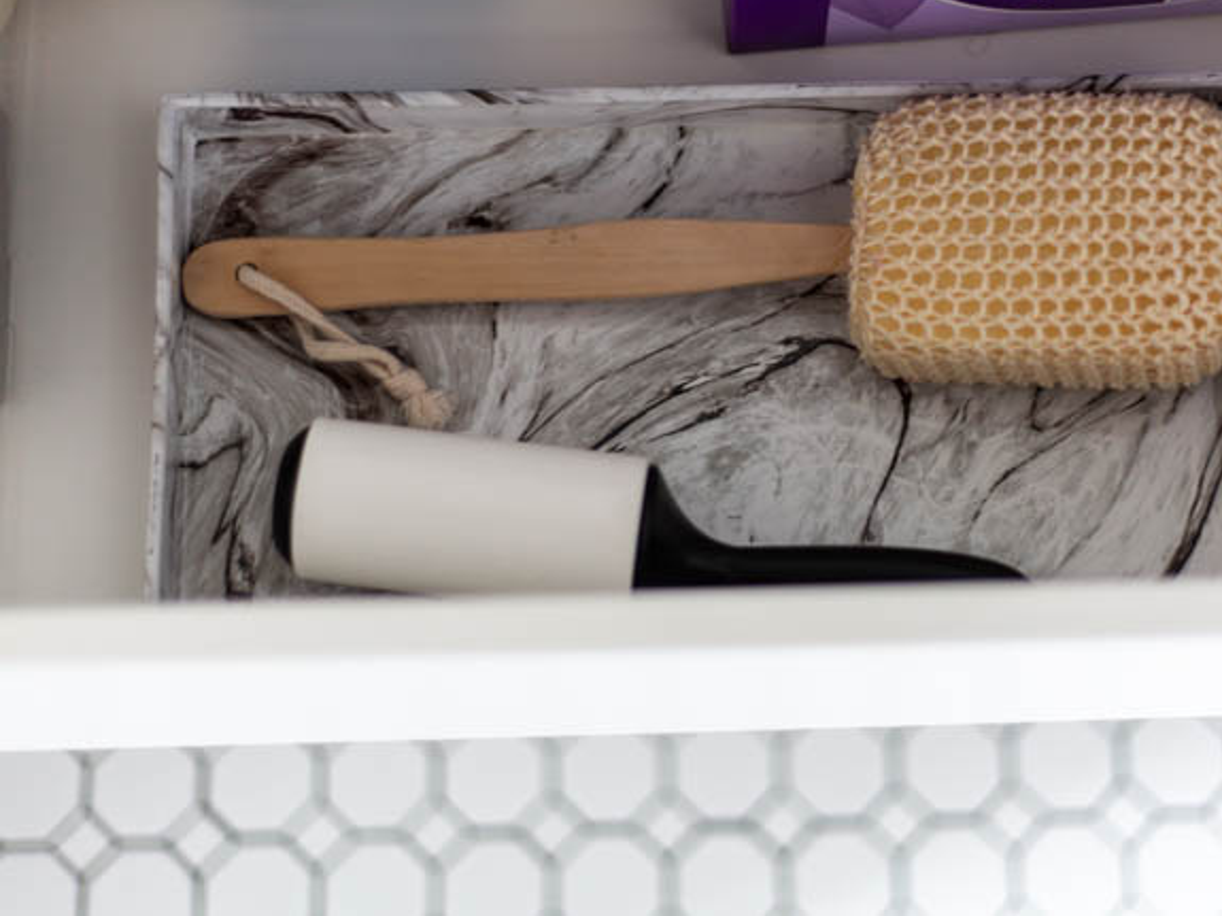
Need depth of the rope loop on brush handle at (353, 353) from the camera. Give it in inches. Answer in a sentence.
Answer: In this image, the depth of the rope loop on brush handle at (353, 353) is roughly 25.6 in.
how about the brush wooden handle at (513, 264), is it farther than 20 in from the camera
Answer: Yes.
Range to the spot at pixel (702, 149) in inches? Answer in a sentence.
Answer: The distance from the camera to the spot at pixel (702, 149) is 26.8 in.
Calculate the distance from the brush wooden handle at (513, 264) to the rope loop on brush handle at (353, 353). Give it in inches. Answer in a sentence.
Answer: The brush wooden handle at (513, 264) and the rope loop on brush handle at (353, 353) sit about 2.1 in from each other.
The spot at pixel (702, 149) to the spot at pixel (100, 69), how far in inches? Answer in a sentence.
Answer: The direct distance between the spot at pixel (702, 149) and the spot at pixel (100, 69) works out to 7.6 in.
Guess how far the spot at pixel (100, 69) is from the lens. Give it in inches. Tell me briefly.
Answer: The depth of the spot at pixel (100, 69) is 27.4 in.
